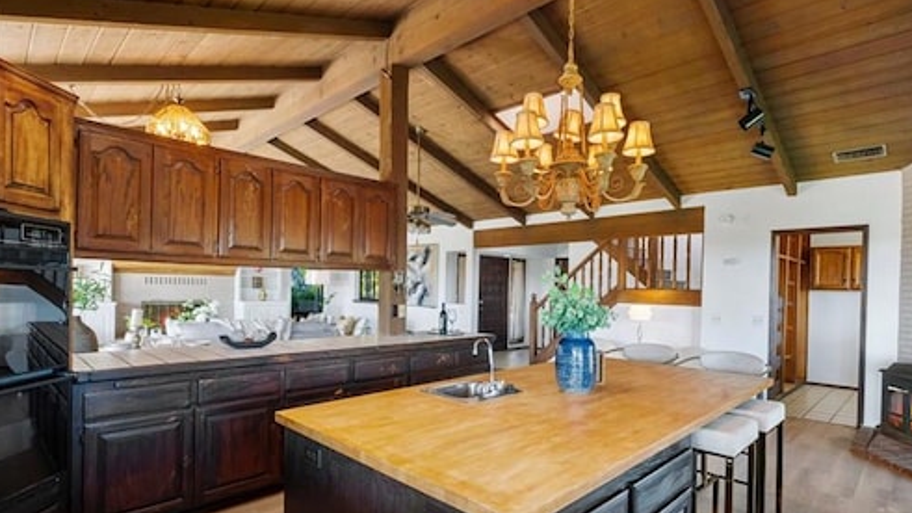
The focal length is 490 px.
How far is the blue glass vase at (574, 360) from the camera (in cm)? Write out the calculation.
Opposite edges: (576, 333), (576, 393)
Physical size: about 28.8 cm
Size in pixels = 393 - 333 = 60 px
Distance from the camera = focal length * physical size / size in pixels = 490 * 28.8 / 60 = 235.2 cm
